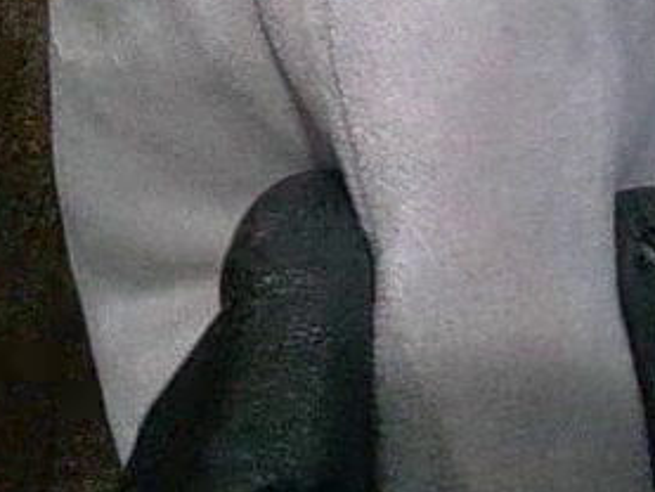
Camera-to-surface at 639,237 range? Measure in cm. Return JSON.
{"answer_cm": 8}
Camera-to-surface at 459,17 range? Measure in cm. Return JSON.
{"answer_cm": 8}
Camera-to-surface at 481,327 range? Measure in cm. Return JSON.
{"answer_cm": 7}
Camera-to-surface at 147,249 range? Measure in cm. Return JSON.
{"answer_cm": 12}
Camera-to-surface at 315,308 range? Measure in cm. Return JSON.
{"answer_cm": 7}
Camera-to-surface at 164,48 range? Measure in cm. Return JSON.
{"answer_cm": 11}
I'm wondering how far the surface at 639,237 is from the surface at 315,308. Measure in cm. Return JSON.
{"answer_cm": 3}
I want to know how far the surface at 228,322 is from the camera. Measure in cm. Return JSON.
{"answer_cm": 7}
